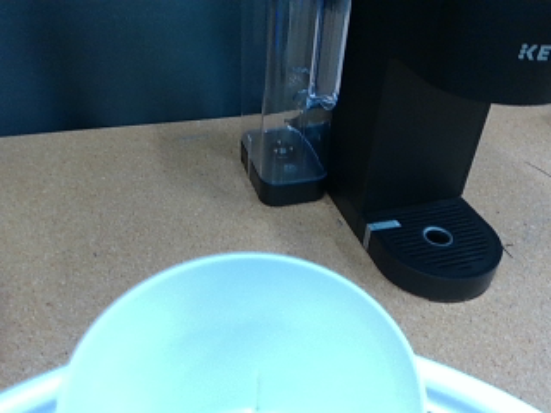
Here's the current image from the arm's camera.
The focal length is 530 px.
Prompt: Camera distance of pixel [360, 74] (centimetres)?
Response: around 47.7 centimetres

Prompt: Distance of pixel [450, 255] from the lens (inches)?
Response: around 19.0 inches

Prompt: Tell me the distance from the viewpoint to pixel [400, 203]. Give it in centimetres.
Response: around 53.4 centimetres

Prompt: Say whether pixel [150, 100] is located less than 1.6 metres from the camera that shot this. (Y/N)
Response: Y

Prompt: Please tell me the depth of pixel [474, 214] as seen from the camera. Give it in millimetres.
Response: around 535 millimetres

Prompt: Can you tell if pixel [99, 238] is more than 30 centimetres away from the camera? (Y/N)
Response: Y

